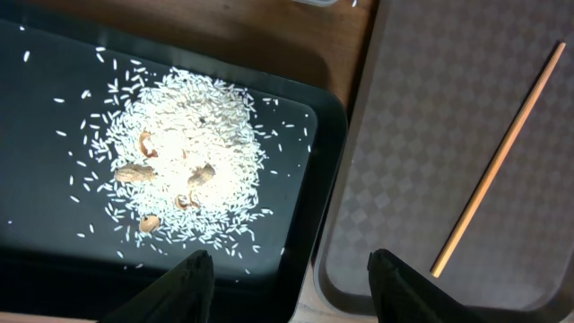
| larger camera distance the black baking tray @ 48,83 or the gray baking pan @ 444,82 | The gray baking pan |
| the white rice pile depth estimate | 211 mm |
